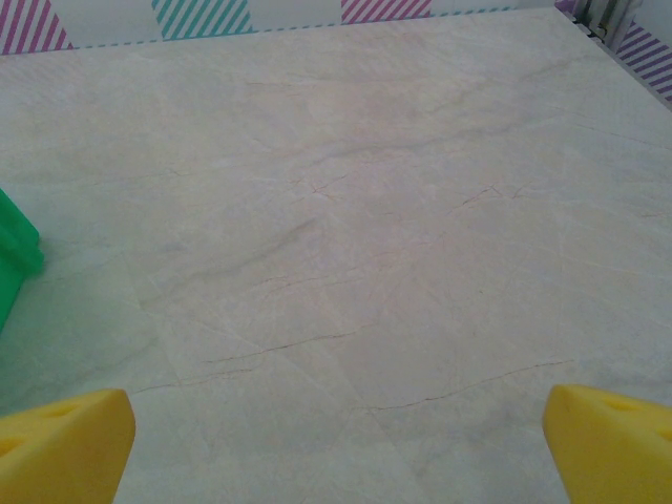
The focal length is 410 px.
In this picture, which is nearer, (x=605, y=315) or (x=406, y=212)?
(x=605, y=315)

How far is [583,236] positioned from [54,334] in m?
0.255

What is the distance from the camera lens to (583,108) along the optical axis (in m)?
0.278

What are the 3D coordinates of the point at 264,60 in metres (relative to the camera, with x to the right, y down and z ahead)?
(-0.056, -0.161, 0.342)

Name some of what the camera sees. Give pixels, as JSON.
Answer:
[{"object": "green bin", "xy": [15, 247]}]

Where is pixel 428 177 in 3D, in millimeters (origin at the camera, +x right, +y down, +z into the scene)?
(57, -44, 238)

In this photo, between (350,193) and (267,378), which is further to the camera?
(350,193)

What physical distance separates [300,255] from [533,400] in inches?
4.66

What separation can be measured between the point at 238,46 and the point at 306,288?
0.268 metres

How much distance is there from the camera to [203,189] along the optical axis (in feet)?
0.790

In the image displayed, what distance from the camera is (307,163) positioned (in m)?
0.252

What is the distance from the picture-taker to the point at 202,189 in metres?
0.241

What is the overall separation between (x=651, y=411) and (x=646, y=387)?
0.344 feet

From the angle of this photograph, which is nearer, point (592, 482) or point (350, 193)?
point (592, 482)

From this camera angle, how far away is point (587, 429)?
0.079m

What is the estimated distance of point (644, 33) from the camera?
36.6 cm

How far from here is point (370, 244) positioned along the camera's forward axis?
0.683 ft

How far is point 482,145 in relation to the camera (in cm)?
25.6
